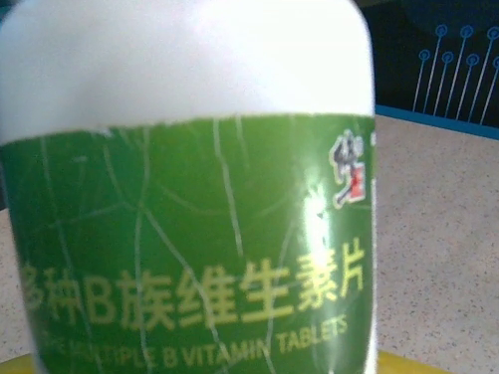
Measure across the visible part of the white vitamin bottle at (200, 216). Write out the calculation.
Real span: about 5.2 cm
Opposite edges: (10, 218), (372, 215)
Span in pixels = sqrt((372 - 10)^2 + (218 - 215)^2) = 362 px
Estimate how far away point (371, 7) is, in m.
0.67
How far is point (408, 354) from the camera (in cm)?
29.2
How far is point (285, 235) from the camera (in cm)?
4.8
